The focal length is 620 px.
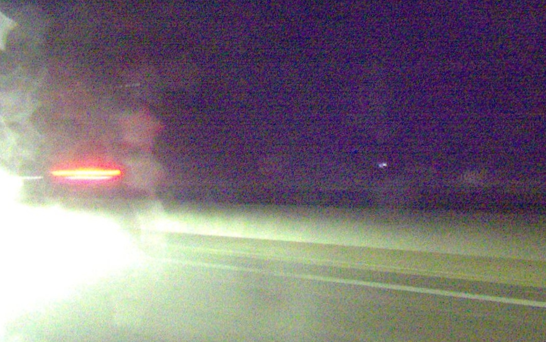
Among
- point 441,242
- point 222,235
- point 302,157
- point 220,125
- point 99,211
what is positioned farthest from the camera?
point 220,125

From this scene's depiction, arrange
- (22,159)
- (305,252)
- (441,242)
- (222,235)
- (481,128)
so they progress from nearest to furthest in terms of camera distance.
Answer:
(441,242) → (305,252) → (222,235) → (481,128) → (22,159)

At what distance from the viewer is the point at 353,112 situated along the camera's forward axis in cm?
3604

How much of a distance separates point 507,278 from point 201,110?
1385 inches

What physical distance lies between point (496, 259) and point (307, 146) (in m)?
28.7

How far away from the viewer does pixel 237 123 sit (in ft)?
137

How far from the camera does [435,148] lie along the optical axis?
33.8 metres

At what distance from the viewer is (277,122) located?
134ft

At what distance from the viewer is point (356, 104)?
3529 cm

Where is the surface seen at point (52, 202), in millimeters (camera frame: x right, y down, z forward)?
(-5291, 735, 14291)

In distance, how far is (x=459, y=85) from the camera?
3474 cm

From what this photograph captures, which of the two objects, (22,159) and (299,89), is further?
(22,159)

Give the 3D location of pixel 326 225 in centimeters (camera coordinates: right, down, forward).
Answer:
(83, 86, 1040)

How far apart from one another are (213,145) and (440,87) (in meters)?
13.9

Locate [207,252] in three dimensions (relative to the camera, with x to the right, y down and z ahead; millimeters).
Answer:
(-1220, 1465, 11397)

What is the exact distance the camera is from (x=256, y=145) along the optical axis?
128 feet

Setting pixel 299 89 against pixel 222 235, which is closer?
pixel 222 235

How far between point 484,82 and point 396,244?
98.0ft

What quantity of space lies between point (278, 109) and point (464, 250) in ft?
110

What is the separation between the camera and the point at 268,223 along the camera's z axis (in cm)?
1093

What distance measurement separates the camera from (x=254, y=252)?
430 inches

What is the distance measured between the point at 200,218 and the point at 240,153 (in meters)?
26.4

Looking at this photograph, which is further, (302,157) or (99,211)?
(302,157)
